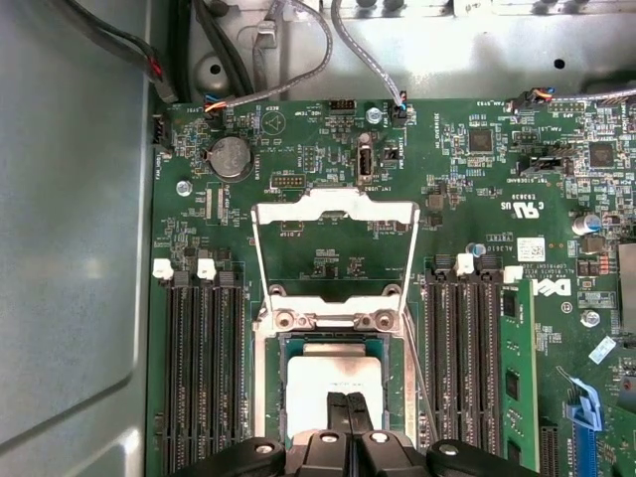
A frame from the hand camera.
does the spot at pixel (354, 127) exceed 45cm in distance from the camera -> no
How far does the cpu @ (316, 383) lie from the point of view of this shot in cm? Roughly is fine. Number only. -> 18
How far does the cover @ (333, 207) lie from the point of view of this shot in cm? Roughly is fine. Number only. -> 14
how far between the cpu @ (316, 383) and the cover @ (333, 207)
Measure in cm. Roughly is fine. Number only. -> 8
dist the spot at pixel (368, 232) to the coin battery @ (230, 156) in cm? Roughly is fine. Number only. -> 8
